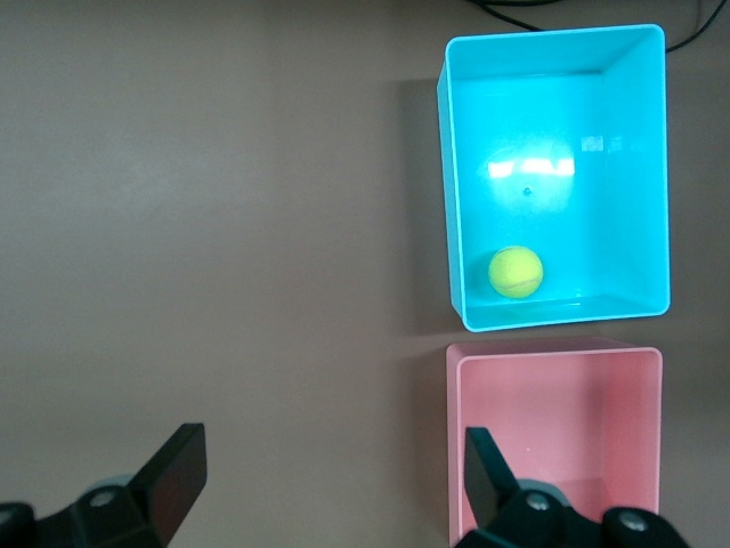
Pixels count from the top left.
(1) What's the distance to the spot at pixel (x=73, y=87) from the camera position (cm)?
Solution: 55.6 centimetres
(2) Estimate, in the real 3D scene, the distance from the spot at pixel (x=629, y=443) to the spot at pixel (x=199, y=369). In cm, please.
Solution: 57.4 centimetres
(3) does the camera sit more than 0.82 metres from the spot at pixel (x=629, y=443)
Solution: no
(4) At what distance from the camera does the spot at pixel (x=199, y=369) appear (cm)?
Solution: 58.9 centimetres
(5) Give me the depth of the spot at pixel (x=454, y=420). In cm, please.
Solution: 54.0 centimetres
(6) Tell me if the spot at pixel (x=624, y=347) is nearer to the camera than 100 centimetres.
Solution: yes
